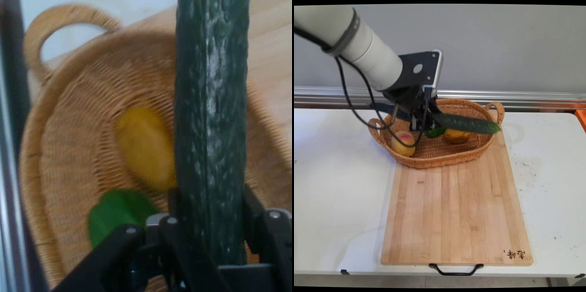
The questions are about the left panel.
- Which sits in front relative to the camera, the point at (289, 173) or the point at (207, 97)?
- The point at (207, 97)
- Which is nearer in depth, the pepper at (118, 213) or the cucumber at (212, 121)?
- The cucumber
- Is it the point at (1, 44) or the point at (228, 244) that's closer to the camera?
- The point at (228, 244)
